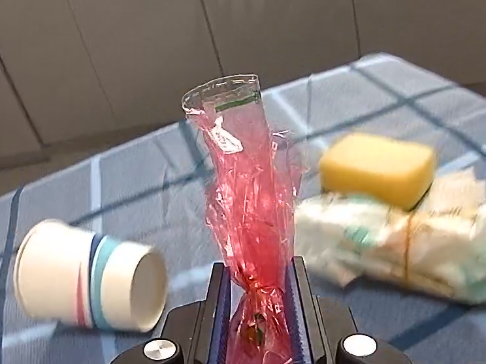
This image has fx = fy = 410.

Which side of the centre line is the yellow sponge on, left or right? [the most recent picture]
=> right
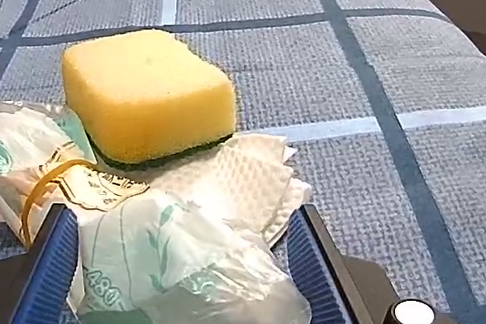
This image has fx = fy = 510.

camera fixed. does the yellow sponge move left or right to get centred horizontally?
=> right
